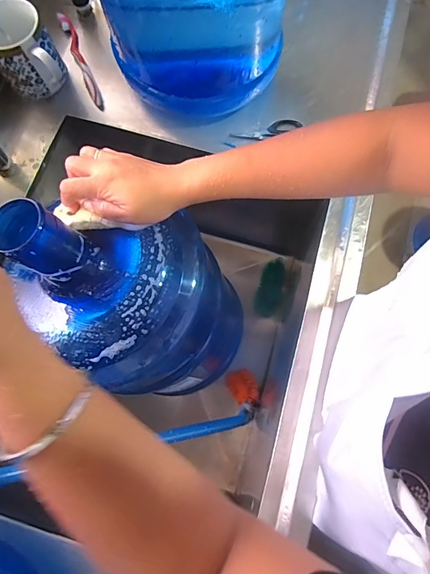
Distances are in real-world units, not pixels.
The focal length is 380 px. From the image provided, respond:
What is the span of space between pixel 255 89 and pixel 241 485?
2.376ft

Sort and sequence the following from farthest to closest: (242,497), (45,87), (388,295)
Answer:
(242,497), (45,87), (388,295)

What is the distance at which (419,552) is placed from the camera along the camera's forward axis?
174 mm

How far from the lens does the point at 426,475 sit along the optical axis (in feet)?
0.67

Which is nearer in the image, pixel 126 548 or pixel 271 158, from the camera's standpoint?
pixel 126 548

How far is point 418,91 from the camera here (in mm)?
1545

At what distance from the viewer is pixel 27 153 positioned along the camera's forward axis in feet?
1.86

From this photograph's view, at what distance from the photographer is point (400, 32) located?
582mm

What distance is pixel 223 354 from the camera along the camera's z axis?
737 mm

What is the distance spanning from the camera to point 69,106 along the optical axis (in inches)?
25.05

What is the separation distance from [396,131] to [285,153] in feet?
0.33

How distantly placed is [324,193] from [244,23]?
0.30 m

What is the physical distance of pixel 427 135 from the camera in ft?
1.01

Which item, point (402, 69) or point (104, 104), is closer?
point (104, 104)

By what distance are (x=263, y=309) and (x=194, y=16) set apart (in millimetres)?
578

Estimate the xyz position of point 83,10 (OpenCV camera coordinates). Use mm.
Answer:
(-226, -477, 632)

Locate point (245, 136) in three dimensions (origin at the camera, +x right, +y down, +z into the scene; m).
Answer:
(0.048, -0.233, 0.569)

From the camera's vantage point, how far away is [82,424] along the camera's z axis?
0.23 m

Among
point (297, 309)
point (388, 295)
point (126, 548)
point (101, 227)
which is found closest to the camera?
point (126, 548)

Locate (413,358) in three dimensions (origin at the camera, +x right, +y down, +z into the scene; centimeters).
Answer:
(13.3, 4.7, 25.0)

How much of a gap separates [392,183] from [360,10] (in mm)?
497

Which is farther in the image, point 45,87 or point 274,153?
point 45,87

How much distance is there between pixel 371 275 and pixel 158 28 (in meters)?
1.16
